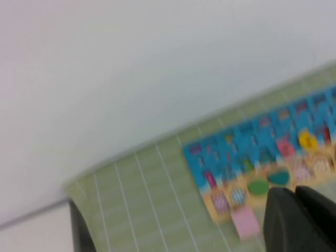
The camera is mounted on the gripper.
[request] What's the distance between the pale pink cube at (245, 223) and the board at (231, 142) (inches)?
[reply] Roughly 6.3 inches.
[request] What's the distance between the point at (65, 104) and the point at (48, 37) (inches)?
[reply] Roughly 4.9 inches.
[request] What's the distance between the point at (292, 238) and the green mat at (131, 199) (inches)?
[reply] Roughly 21.1 inches.
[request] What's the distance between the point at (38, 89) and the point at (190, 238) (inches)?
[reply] Roughly 13.3 inches.
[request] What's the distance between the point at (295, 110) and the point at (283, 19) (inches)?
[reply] Roughly 6.8 inches.
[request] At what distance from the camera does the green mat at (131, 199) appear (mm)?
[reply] Roughly 597 millimetres.
